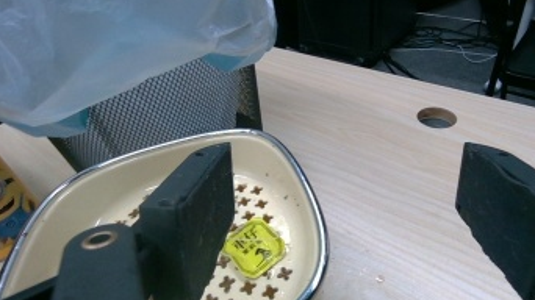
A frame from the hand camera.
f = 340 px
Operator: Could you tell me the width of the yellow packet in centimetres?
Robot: 3
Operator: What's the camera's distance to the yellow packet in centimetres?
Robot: 18
